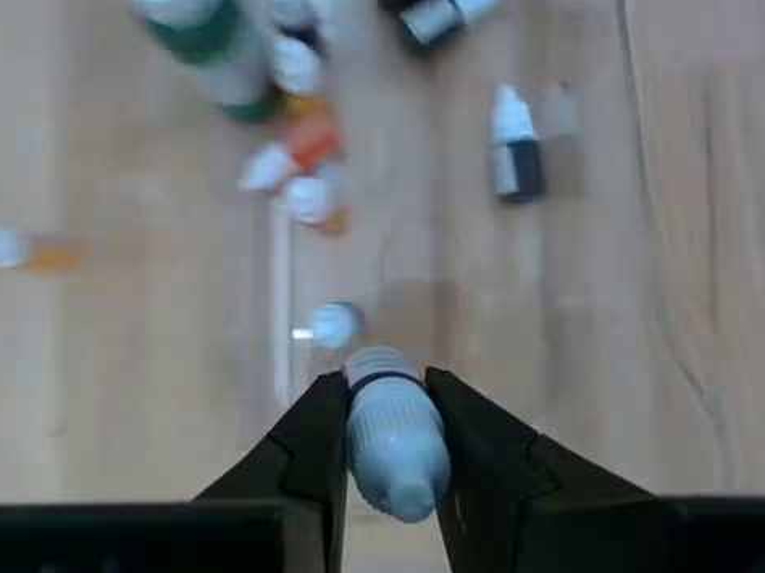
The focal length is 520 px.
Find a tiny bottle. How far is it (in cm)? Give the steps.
Location: (514, 136)
Opposite edges: (492, 146), (537, 141)
Span in pixels = √((537 − 492)² + (146 − 141)²) = 45 px
Real span ≈ 1.8 cm
Distance from the camera = focal length × real span ÷ span in pixels = 520 × 1.8 ÷ 45 = 20.8 cm
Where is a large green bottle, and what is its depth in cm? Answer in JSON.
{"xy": [202, 28], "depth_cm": 17.2}
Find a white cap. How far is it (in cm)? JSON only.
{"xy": [270, 167], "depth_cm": 24.0}
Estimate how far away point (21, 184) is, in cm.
27.2
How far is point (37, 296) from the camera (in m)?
0.269
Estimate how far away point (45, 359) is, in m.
0.268
